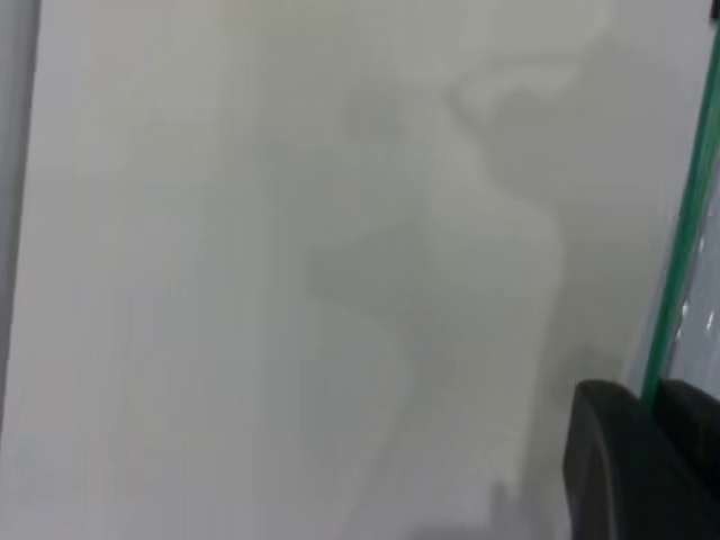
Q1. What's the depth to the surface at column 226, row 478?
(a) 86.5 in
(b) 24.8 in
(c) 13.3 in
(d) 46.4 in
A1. c

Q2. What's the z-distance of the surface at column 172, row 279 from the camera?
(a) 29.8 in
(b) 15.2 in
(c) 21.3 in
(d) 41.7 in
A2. b

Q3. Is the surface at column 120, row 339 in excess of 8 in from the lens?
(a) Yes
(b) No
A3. a

